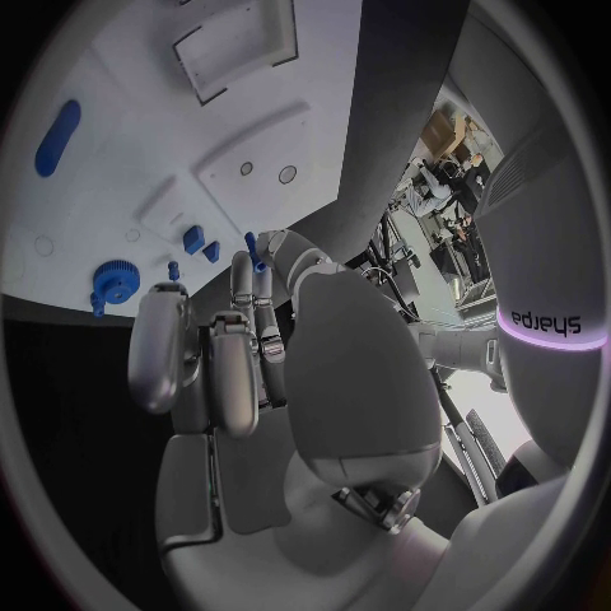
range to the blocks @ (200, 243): 6.3 inches
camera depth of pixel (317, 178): 8.1 inches
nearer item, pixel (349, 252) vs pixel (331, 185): pixel (331, 185)
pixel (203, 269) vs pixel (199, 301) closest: pixel (203, 269)
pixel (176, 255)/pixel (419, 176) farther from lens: pixel (419, 176)
